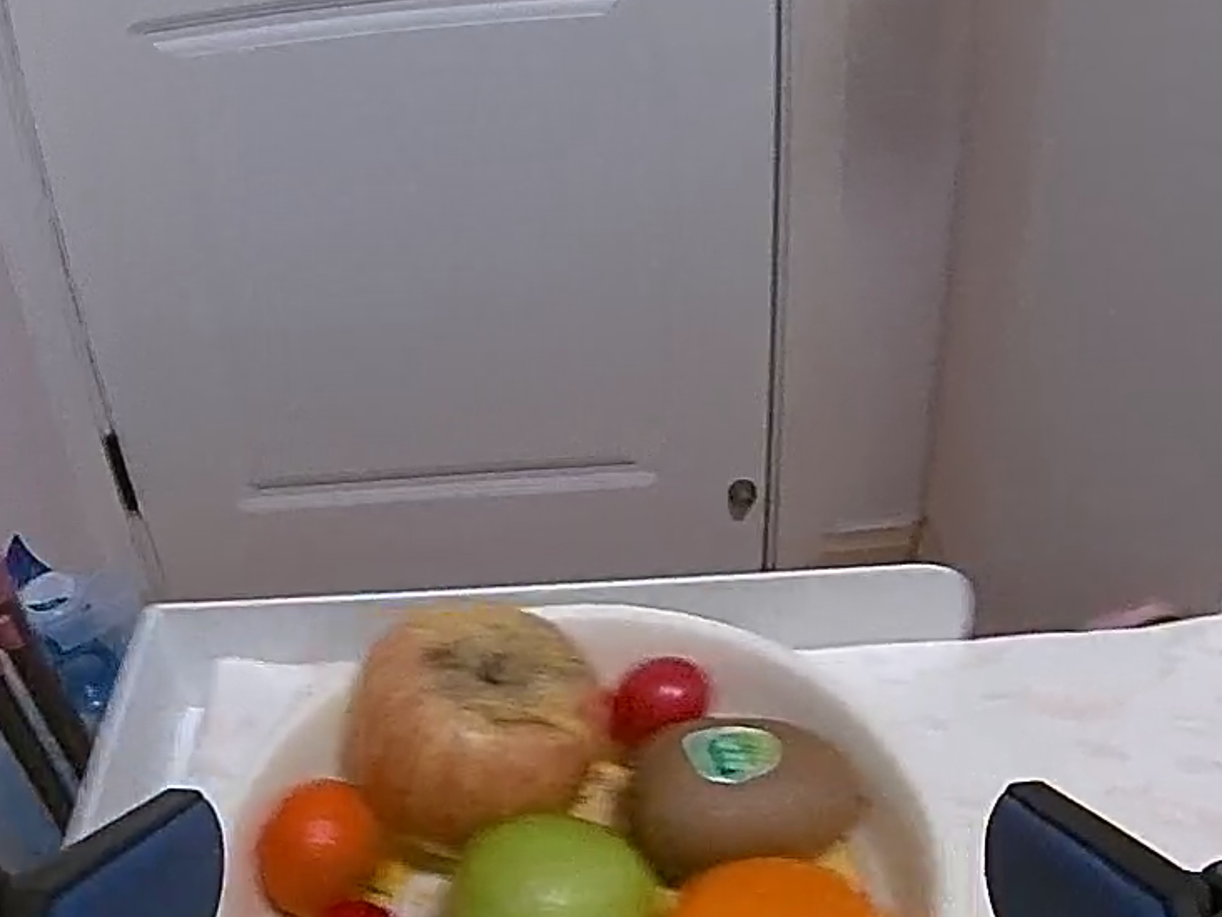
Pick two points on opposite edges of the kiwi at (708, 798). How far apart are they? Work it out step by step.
Real size ~ 6.7 cm
Edge pixels: (623, 814), (859, 770)
Apparent size = sqrt((859 - 623)**2 + (814 - 770)**2) = 240 px
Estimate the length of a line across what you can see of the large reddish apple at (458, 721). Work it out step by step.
Real size ~ 7.4 cm
Edge pixels: (340, 766), (595, 670)
Apparent size = sqrt((595 - 340)**2 + (766 - 670)**2) = 272 px
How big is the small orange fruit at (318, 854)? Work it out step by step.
Real size ~ 3.3 cm
Edge pixels: (283, 796), (346, 902)
Apparent size = sqrt((346 - 283)**2 + (902 - 796)**2) = 123 px
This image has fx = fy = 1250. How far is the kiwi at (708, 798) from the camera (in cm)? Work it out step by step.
Distance = focal length * real size / apparent size = 1250 * 6.7 / 240 = 34.9 cm
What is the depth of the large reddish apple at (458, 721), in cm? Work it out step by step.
Distance = focal length * real size / apparent size = 1250 * 7.4 / 272 = 34.0 cm
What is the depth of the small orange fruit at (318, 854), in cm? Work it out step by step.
Distance = focal length * real size / apparent size = 1250 * 3.3 / 123 = 33.5 cm
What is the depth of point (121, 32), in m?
1.09
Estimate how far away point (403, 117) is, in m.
1.17
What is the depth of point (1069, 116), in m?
0.92
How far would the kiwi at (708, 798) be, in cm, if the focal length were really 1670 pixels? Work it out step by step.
Distance = focal length * real size / apparent size = 1670 * 6.7 / 240 = 46.6 cm
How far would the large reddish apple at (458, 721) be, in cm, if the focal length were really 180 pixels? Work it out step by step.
Distance = focal length * real size / apparent size = 180 * 7.4 / 272 = 4.9 cm
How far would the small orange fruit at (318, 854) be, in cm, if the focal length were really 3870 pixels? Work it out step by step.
Distance = focal length * real size / apparent size = 3870 * 3.3 / 123 = 103.8 cm
